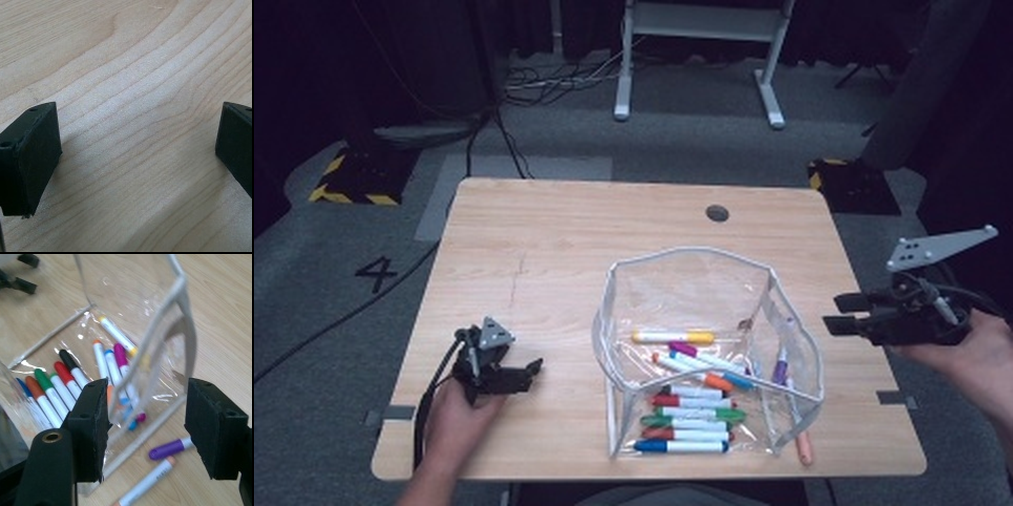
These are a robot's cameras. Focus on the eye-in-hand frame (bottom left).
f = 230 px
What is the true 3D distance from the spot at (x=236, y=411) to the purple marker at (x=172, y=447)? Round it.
9 inches
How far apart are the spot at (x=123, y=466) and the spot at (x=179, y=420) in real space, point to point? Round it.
4 inches
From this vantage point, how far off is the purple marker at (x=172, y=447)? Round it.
12 inches
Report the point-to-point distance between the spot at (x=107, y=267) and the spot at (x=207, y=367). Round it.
11 inches
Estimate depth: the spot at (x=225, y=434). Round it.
3 inches
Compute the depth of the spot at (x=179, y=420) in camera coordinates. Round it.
13 inches
